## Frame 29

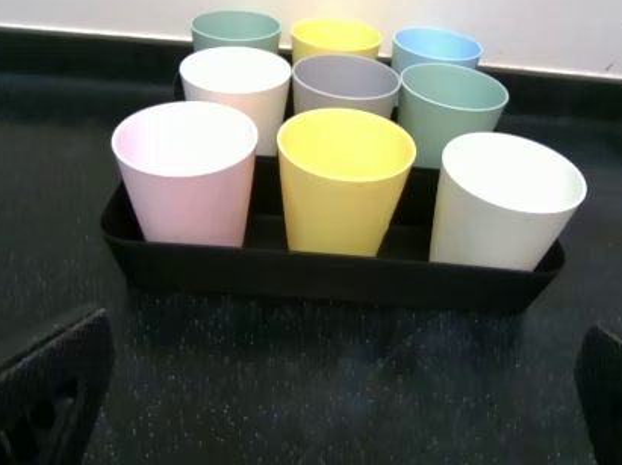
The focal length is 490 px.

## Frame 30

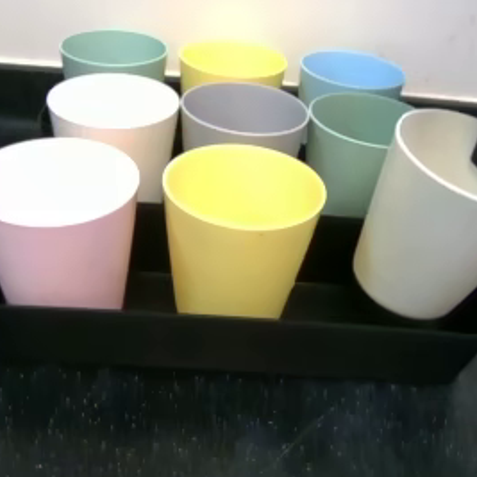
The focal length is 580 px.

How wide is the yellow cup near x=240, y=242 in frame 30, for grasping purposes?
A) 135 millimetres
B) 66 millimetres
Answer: B
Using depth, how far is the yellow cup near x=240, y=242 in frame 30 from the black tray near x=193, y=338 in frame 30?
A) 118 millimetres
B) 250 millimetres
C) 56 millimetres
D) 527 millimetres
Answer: C
